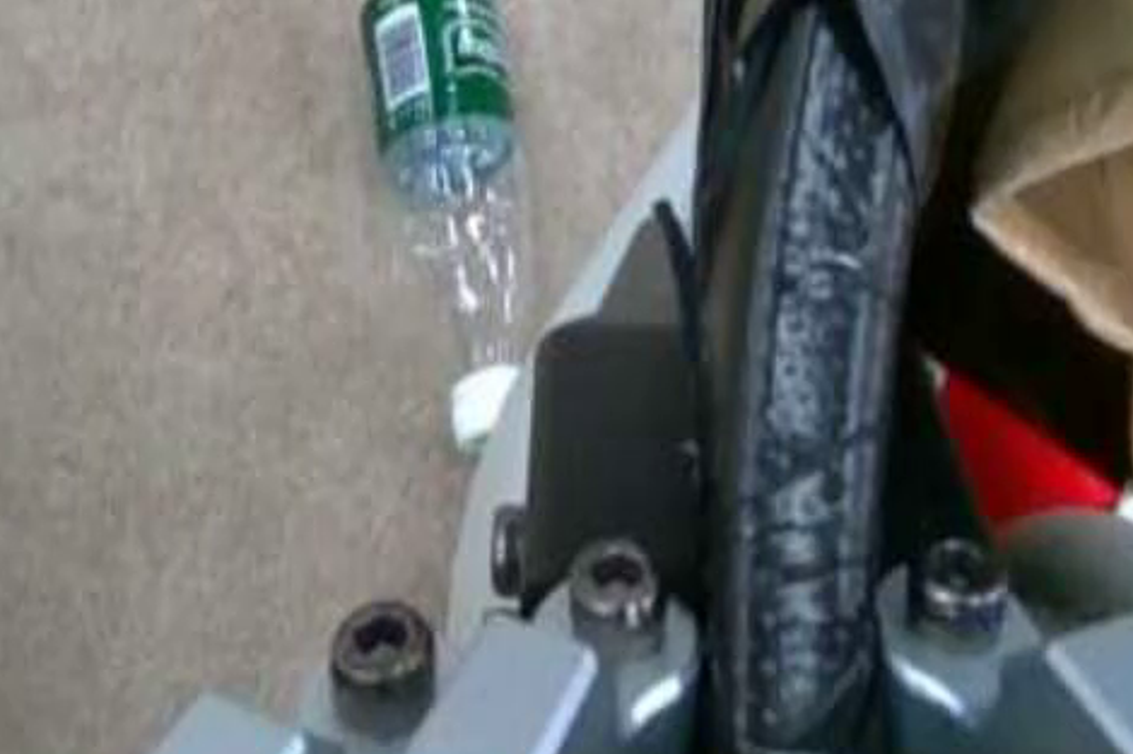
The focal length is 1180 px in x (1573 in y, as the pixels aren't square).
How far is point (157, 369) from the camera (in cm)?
45.4
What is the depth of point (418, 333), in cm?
50.6
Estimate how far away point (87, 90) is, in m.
0.478
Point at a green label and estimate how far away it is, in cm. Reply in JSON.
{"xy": [430, 22], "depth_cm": 48.9}
